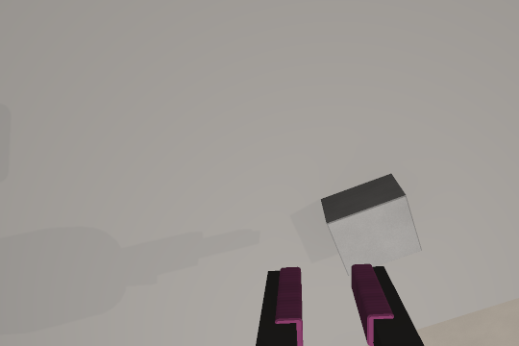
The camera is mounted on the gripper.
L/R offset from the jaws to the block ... 3.1 cm right
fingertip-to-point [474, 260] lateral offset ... 11.9 cm right
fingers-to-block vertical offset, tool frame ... 0.6 cm up
